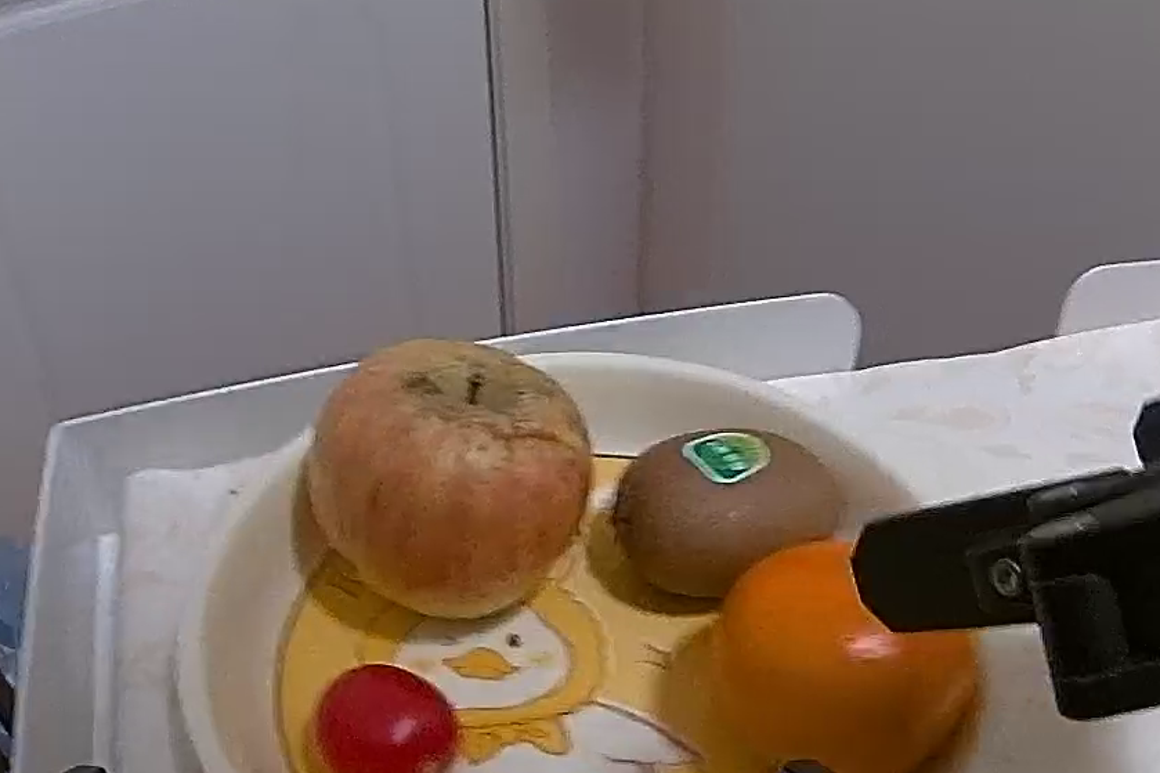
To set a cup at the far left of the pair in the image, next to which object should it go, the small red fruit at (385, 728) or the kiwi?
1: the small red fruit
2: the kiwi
1

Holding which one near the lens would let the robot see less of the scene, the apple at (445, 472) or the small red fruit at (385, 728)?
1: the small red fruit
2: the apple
2

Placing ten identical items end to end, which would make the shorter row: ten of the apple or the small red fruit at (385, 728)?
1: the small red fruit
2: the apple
1

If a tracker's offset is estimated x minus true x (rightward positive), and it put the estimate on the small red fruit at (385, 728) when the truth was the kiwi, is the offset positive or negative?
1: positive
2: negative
2

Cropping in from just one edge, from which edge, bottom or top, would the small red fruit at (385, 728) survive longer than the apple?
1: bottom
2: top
2

